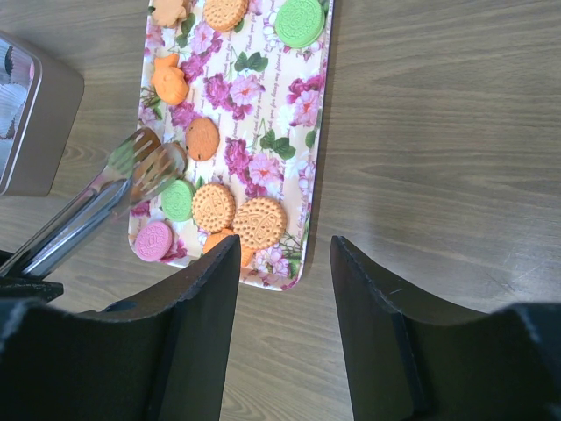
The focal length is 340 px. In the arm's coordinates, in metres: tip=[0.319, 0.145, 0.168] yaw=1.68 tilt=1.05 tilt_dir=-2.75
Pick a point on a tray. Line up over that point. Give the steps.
Tray: at (259, 88)
Where the gripper would land: (363, 248)
Gap right in the picture: about -0.087 m
Gap up in the picture: about 0.149 m
Picture right, in the arm's axes = (cos(yaw), sin(yaw)) = (cos(1.68), sin(1.68)) = (-0.109, 0.994)
Picture up, in the arm's axes = (-sin(yaw), cos(yaw)) = (-0.994, -0.109)
Move = gap right * picture right + gap up * picture up = -0.087 * (-0.109, 0.994) + 0.149 * (-0.994, -0.109) = (-0.139, -0.103) m
Goal = tip + move = (0.319, 0.145) + (-0.139, -0.103) = (0.180, 0.042) m
Length of the move = sqrt((-0.139)^2 + (-0.103)^2) = 0.173 m
Lined up before moving (within 0.02 m)? 0.173 >= 0.02, so no
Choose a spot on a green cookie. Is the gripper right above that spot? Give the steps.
Green cookie: at (301, 17)
Where the gripper would land: (363, 248)
Gap right in the picture: about -0.041 m
Gap up in the picture: about 0.199 m
Picture right, in the arm's axes = (cos(yaw), sin(yaw)) = (cos(1.68), sin(1.68)) = (-0.109, 0.994)
Picture up, in the arm's axes = (-sin(yaw), cos(yaw)) = (-0.994, -0.109)
Move = gap right * picture right + gap up * picture up = -0.041 * (-0.109, 0.994) + 0.199 * (-0.994, -0.109) = (-0.193, -0.062) m
Goal = tip + move = (0.319, 0.145) + (-0.193, -0.062) = (0.126, 0.083) m
Length of the move = sqrt((-0.193)^2 + (-0.062)^2) = 0.203 m
Lined up (within 0.02 m)? 0.203 >= 0.02, so no
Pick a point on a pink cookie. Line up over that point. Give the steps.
Pink cookie: at (154, 239)
Where the gripper would land: (363, 248)
Gap right in the picture: about -0.216 m
Gap up in the picture: about 0.011 m
Picture right, in the arm's axes = (cos(yaw), sin(yaw)) = (cos(1.68), sin(1.68)) = (-0.109, 0.994)
Picture up, in the arm's axes = (-sin(yaw), cos(yaw)) = (-0.994, -0.109)
Move = gap right * picture right + gap up * picture up = -0.216 * (-0.109, 0.994) + 0.011 * (-0.994, -0.109) = (0.013, -0.216) m
Goal = tip + move = (0.319, 0.145) + (0.013, -0.216) = (0.332, -0.071) m
Length of the move = sqrt(0.013^2 + (-0.216)^2) = 0.216 m
Lined up before moving (within 0.02 m)? 0.216 >= 0.02, so no
